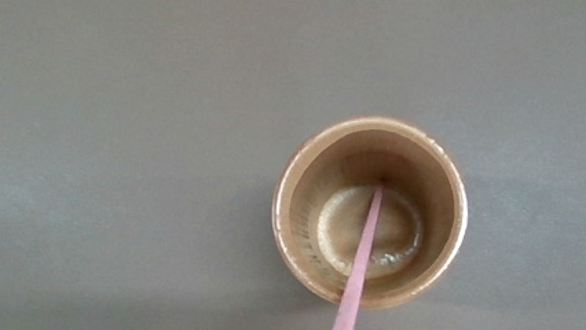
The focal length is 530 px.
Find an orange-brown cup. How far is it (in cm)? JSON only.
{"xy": [332, 151], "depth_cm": 24.1}
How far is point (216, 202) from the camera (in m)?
0.348
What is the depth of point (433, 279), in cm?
21.7
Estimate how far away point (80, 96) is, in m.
0.357
